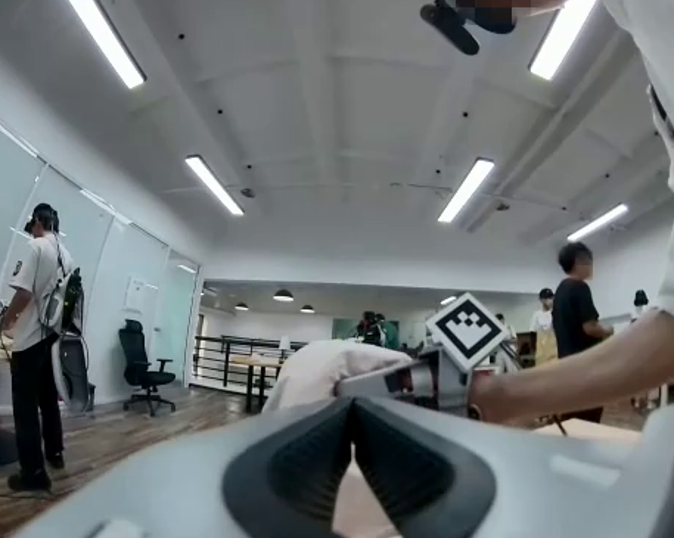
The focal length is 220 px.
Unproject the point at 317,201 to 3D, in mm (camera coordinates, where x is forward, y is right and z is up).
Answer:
(4017, -353, 1249)

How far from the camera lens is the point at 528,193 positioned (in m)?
2.835

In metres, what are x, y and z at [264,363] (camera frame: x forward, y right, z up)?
(2.644, -0.940, -1.207)

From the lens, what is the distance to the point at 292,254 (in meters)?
3.999

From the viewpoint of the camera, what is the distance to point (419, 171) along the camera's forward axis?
3081 mm

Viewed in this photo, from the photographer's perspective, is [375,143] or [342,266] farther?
[342,266]

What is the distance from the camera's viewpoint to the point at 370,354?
9.22 inches

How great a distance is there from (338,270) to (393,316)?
1.748 meters

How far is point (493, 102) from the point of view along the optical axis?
72.41 inches

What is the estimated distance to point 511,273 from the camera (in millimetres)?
3665

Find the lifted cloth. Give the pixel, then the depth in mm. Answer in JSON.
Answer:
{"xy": [307, 370], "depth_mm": 220}

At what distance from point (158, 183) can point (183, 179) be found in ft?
1.796

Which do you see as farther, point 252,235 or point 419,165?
point 252,235

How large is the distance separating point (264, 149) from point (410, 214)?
2805mm

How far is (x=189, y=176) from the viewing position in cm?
315.3

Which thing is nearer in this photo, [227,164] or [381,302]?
[227,164]

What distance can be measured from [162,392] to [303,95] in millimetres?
4488

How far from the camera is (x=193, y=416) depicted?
209.1 centimetres
